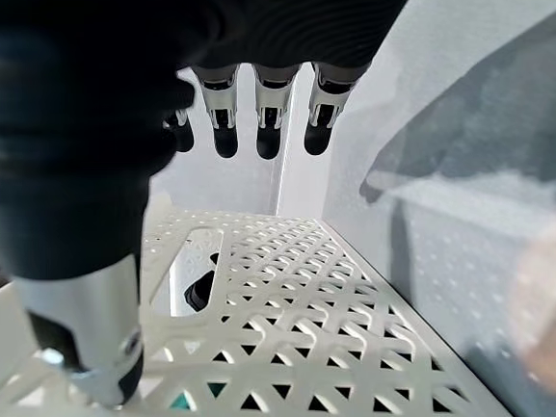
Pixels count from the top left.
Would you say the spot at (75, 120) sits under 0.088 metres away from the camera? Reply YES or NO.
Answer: YES
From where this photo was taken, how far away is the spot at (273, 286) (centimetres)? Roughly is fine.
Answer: approx. 16 centimetres
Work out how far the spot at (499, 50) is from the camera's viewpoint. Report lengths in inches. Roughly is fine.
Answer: approx. 5 inches
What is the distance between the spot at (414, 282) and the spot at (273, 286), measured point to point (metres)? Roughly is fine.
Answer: approx. 0.07 metres
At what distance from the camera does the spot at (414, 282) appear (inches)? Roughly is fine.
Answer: approx. 6 inches
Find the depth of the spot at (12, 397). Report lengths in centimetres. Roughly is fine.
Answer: approx. 8 centimetres
